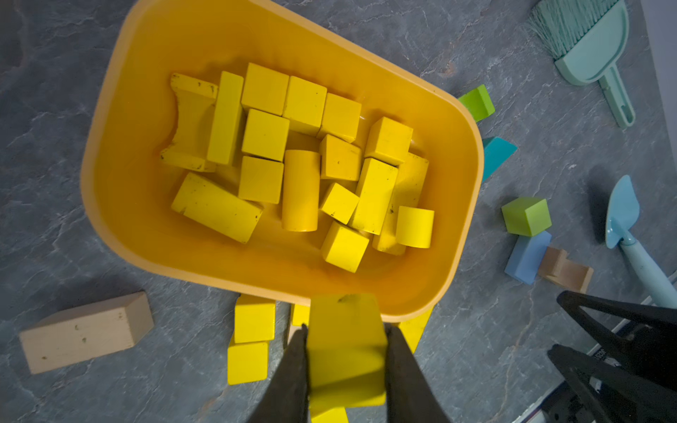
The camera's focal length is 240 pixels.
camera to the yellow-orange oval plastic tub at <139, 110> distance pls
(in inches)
5.7 inches

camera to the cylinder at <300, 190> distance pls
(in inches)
7.4 inches

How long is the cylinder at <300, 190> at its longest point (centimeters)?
5.9 centimeters

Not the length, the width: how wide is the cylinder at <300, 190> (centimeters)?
2.9 centimeters

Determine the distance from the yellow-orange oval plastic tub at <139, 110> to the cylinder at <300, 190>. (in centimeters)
11.0 centimeters

